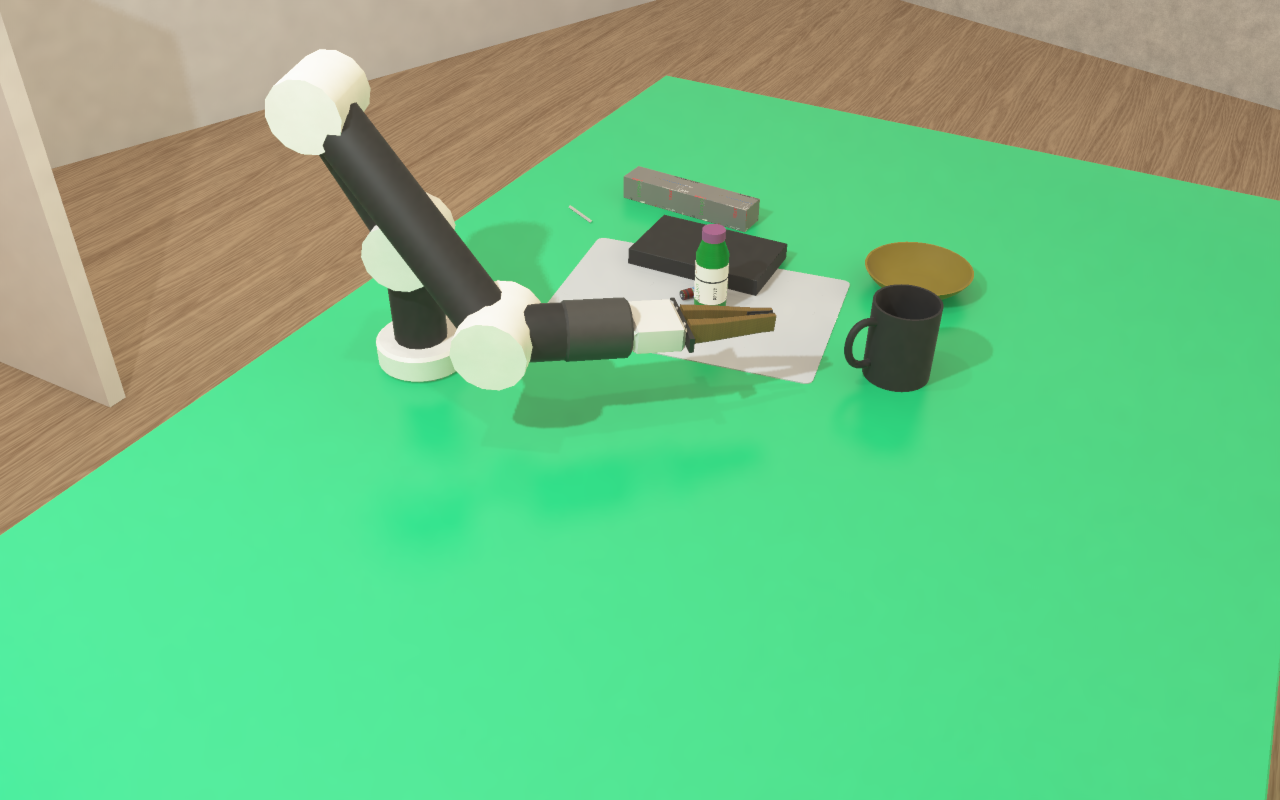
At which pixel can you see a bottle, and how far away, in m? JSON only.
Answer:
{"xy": [711, 267], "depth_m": 1.446}

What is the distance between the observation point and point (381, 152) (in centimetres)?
119.6

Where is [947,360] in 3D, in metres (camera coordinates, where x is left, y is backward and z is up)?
(-0.386, -1.411, 0.050)

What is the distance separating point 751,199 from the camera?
5.519ft

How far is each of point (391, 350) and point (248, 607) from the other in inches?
15.43

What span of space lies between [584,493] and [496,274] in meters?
0.481

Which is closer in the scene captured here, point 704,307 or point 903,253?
point 704,307

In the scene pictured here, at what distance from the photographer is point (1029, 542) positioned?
3.767 feet

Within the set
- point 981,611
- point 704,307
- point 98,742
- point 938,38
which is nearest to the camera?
point 98,742

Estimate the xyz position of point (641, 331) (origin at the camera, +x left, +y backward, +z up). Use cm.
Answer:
(-0.2, -122.6, 7.5)

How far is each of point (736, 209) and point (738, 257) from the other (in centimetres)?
13.0

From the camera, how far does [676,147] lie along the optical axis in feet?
6.296

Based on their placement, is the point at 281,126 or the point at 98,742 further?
the point at 281,126

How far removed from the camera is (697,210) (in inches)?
66.96

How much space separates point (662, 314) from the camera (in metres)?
1.259

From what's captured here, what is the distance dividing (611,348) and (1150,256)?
0.883 metres

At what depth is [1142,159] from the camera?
3.748m

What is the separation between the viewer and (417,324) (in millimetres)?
1335
